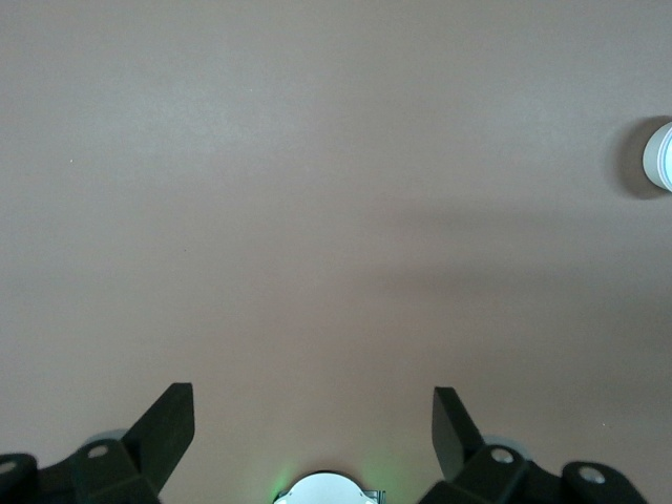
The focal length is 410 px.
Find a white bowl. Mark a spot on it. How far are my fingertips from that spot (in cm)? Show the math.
Where the fingertips would meet: at (313, 410), depth ≈ 16.4 cm
White bowl: at (654, 173), depth ≈ 56.9 cm
Forward = object depth - fingertip depth = 56.9 - 16.4 = 40.5 cm
Right of the fingertips ≈ 45.5 cm
Down from the fingertips ≈ -17.9 cm
Total distance = sqrt(forward^2 + right^2 + down^2) = sqrt(40.5^2 + 45.5^2 + (-17.9)^2) = 63.5 cm
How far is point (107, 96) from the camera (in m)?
0.571
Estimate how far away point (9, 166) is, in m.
0.591
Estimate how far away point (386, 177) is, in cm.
59.9
